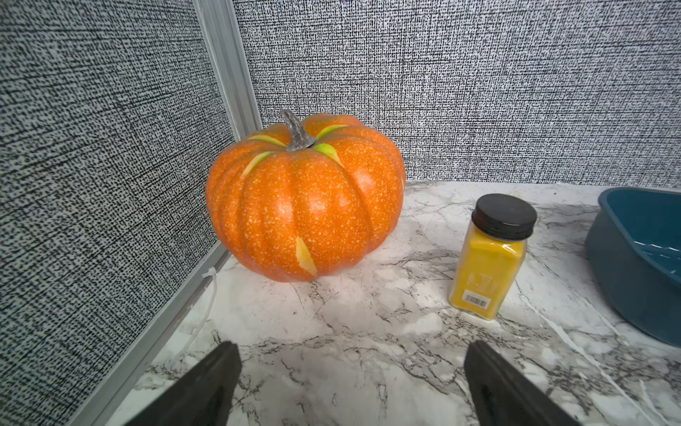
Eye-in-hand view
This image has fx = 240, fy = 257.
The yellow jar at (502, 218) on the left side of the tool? no
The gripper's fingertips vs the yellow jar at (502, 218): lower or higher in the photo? lower
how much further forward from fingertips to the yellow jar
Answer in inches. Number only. 3.8
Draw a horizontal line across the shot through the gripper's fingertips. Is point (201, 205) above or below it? above
